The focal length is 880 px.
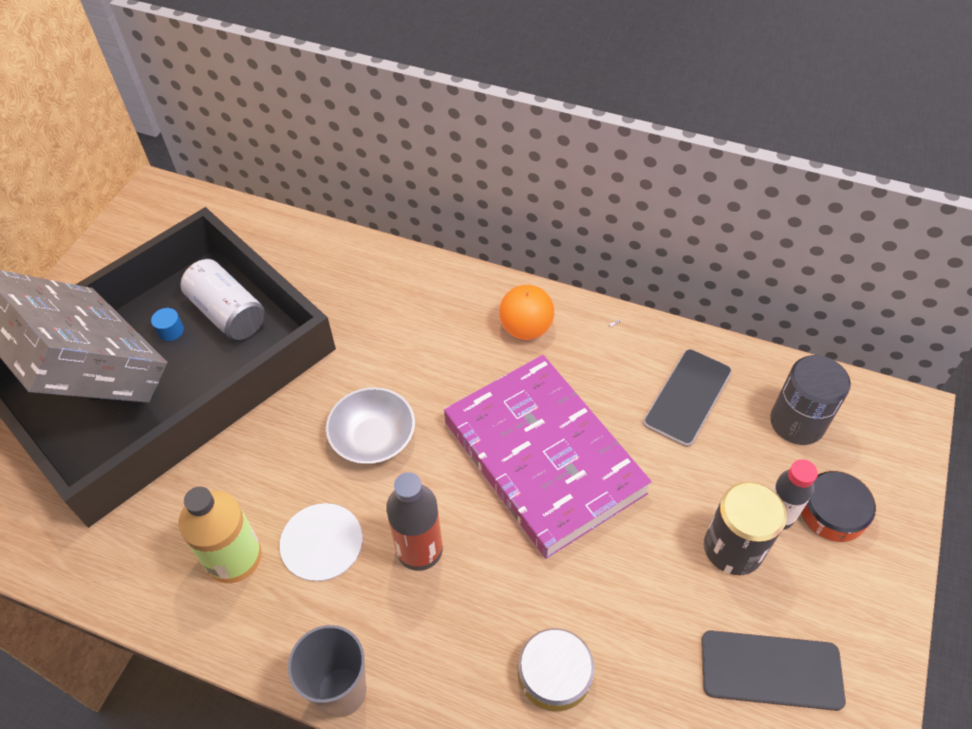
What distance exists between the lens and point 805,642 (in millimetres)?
1014

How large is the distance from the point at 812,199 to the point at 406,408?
0.599 meters

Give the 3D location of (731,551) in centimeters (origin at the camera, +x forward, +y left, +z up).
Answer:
(102.2, -28.5, -21.7)

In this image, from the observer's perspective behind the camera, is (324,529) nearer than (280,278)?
Yes

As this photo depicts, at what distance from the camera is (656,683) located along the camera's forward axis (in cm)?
99.7

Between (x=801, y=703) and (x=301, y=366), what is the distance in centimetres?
76.0

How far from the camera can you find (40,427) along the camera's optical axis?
3.937 ft

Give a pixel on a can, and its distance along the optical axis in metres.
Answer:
(810, 400), 1.088 metres

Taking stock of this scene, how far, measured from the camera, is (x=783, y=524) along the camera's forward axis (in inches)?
39.02

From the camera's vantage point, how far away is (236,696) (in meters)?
1.008

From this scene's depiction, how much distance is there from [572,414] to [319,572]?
1.248 ft

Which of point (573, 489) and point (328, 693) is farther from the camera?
point (573, 489)

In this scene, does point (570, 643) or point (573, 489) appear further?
point (573, 489)

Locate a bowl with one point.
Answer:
(370, 425)

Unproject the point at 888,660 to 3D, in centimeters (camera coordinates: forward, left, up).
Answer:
(100.9, -46.2, -33.9)

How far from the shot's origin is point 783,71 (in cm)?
311.2

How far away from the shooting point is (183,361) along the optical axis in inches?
49.65

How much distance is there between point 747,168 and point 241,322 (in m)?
0.722

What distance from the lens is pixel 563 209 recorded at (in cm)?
133.3
